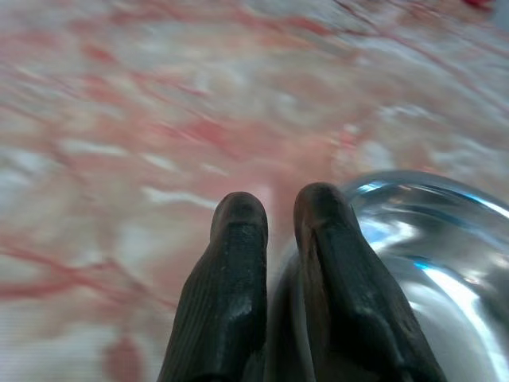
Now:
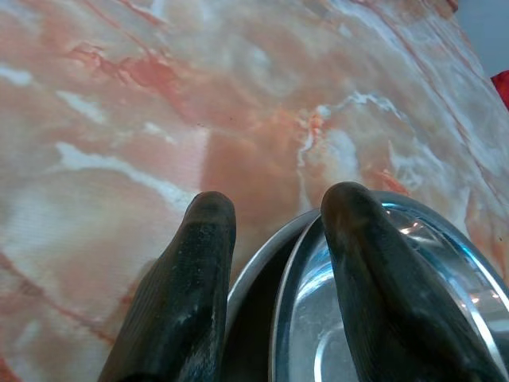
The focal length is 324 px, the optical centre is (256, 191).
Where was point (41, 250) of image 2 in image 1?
[142, 259]
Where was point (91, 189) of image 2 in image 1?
[171, 215]
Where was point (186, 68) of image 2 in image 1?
[228, 120]
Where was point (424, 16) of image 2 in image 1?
[446, 28]
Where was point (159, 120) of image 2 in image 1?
[213, 161]
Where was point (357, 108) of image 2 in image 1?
[386, 120]
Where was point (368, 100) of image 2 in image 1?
[396, 111]
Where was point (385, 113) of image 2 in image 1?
[416, 118]
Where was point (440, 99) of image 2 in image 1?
[478, 95]
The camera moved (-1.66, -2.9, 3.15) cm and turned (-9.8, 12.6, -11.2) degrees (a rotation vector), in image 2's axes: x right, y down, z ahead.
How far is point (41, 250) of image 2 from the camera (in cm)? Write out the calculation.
Match in image 1: (142, 259)
Lens distortion: small
With the camera's turn undone = (142, 259) rotated by (9.8, -12.6, 11.2) degrees = (50, 174)
Shift in y = 174 - 250 = -76 px
Pixels from centre = 174 - 191 = -17 px
Depth = (focal length * move down - pixels from centre * move ahead) / shift = (324 * (-2.9) - (-17) * 3.15) / (-76) = (-939.6 - (-53.55)) / (-76) = -886.05 / (-76) = 11.7 cm
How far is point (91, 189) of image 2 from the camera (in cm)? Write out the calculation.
Match in image 1: (171, 215)
Lens distortion: small
With the camera's turn undone = (171, 215) rotated by (9.8, -12.6, 11.2) degrees = (90, 133)
Shift in y = 133 - 189 = -56 px
Pixels from centre = 133 - 191 = -58 px
Depth = (focal length * move down - pixels from centre * move ahead) / shift = (324 * (-2.9) - (-58) * 3.15) / (-56) = (-939.6 - (-182.7)) / (-56) = -756.9 / (-56) = 13.5 cm
